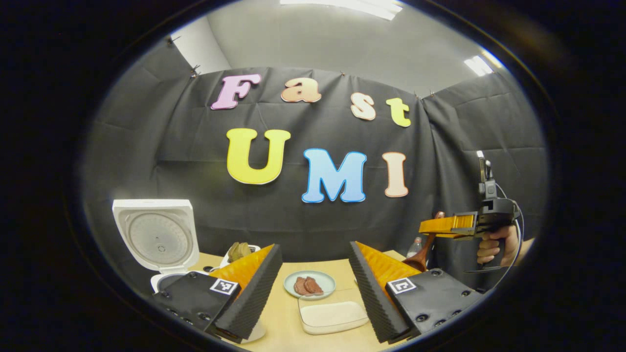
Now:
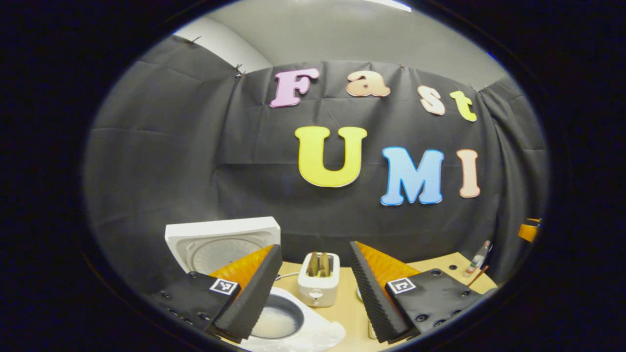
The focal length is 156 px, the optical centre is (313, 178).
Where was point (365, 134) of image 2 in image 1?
[288, 136]
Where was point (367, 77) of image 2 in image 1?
[303, 83]
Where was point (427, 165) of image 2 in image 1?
[349, 166]
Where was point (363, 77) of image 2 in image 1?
[299, 84]
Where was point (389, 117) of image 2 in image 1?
[316, 121]
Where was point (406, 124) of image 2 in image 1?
[332, 128]
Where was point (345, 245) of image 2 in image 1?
[271, 240]
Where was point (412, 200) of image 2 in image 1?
[332, 198]
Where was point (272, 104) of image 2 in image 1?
[212, 106]
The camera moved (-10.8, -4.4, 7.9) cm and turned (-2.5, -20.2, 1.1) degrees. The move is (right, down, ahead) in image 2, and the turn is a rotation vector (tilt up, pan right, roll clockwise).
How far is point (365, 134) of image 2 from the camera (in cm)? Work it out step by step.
In image 1: (288, 136)
Lens distortion: too large to triangulate
Depth by eye ≈ 71.5 cm
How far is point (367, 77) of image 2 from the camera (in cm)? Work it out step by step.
In image 1: (303, 83)
Lens distortion: too large to triangulate
Depth by eye ≈ 72.0 cm
